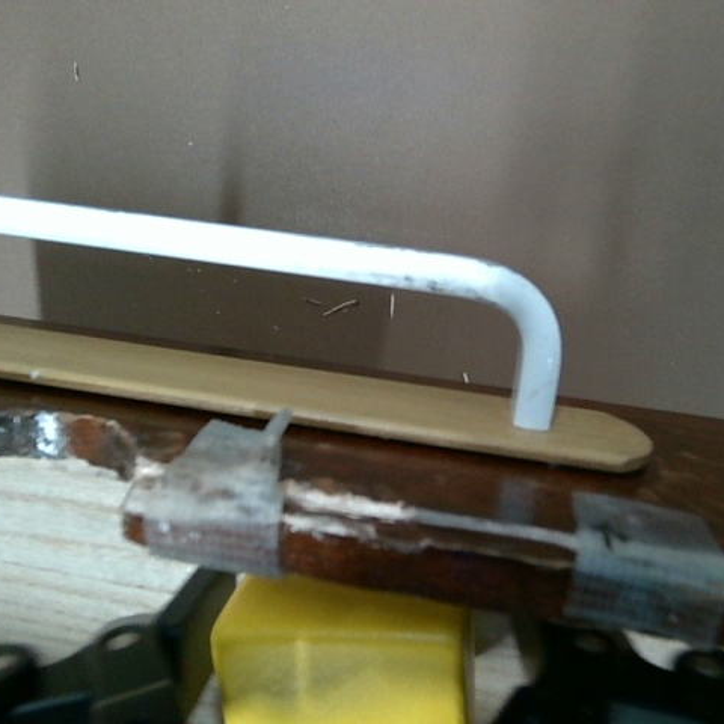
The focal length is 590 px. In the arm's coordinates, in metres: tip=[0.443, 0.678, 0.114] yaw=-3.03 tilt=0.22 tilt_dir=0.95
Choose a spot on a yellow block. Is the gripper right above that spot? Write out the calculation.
Yellow block: pixel (347, 664)
Where the gripper would land: (430, 420)
Offset right in the image ≈ 0.004 m
Offset up in the image ≈ 0.016 m, ignoring height (the point only appears below the landing spot because of the viewpoint)
Image right, in the arm's axes = (cos(yaw), sin(yaw)) = (cos(-3.03), sin(-3.03)) = (-0.994, -0.111)
Image up, in the arm's axes = (-sin(yaw), cos(yaw)) = (0.111, -0.994)
Move = offset right · image right + offset up · image up = 0.004 · (-0.994, -0.111) + 0.016 · (0.111, -0.994) = (-0.002, -0.016) m
Goal = tip + move = (0.443, 0.678) + (-0.002, -0.016) = (0.441, 0.662) m
Distance to move = √((-0.002)² + (-0.016)²) = 0.016 m
Lined up (within 0.02 m)? 0.016 < 0.02, so yes
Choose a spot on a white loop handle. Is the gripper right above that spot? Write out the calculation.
White loop handle: pixel (311, 266)
Where the gripper would land: (430, 420)
Offset right in the image ≈ -0.004 m
Offset up in the image ≈ 0.090 m
Image right, in the arm's axes = (cos(yaw), sin(yaw)) = (cos(-3.03), sin(-3.03)) = (-0.994, -0.111)
Image up, in the arm's axes = (-sin(yaw), cos(yaw)) = (0.111, -0.994)
Move = offset right · image right + offset up · image up = -0.004 · (-0.994, -0.111) + 0.090 · (0.111, -0.994) = (0.014, -0.089) m
Goal = tip + move = (0.443, 0.678) + (0.014, -0.089) = (0.457, 0.589) m
Distance to move = √(0.014² + (-0.089)²) = 0.090 m
Lined up (within 0.02 m)? 0.090 ≥ 0.02, so no
